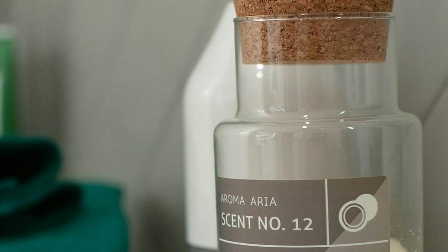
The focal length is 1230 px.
Roughly how far is the cork stopper at x=314, y=28 from the glass jar neck at x=315, y=90 in the actual scene (mm)? Answer in JSON.
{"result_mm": 34}
What's the z-distance of the cork stopper from the camera (mm)? Answer in JSON.
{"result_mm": 629}
Please report the distance between the lens and the surface at x=351, y=184. I need it in mm. Answer in JSON.
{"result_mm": 629}
Please report the distance between the lens and the glass jar neck. I need it in mm. Answer in JSON.
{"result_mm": 646}
Can you tell how far the surface at x=397, y=234 is from the camera (mm)? Answer in JSON.
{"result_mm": 651}
